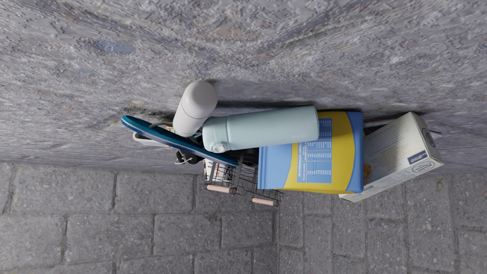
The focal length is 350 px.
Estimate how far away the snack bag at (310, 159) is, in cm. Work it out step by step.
Edge pixels: (259, 152), (363, 152)
Physical size across the view ≈ 21.0 cm
Size in the image = 363 - 259 = 104 px
Distance from the camera = focal length × physical size / size in the image = 350 × 21.0 / 104 = 70.7 cm
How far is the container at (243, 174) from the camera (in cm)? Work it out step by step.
Edge pixels: (204, 174), (282, 192)
Physical size across the view ≈ 24.2 cm
Size in the image = √((282 - 204)² + (192 - 174)²) = 80 px
Distance from the camera = focal length × physical size / size in the image = 350 × 24.2 / 80 = 105.9 cm
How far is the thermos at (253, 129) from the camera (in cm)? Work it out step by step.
Edge pixels: (202, 137), (318, 122)
Physical size across the view ≈ 21.5 cm
Size in the image = √((318 - 202)² + (137 - 122)²) = 117 px
Distance from the camera = focal length × physical size / size in the image = 350 × 21.5 / 117 = 64.3 cm
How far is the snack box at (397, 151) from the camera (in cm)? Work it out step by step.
Edge pixels: (338, 195), (438, 153)
Physical size across the view ≈ 22.4 cm
Size in the image = √((438 - 338)² + (195 - 153)²) = 108 px
Distance from the camera = focal length × physical size / size in the image = 350 × 22.4 / 108 = 72.6 cm
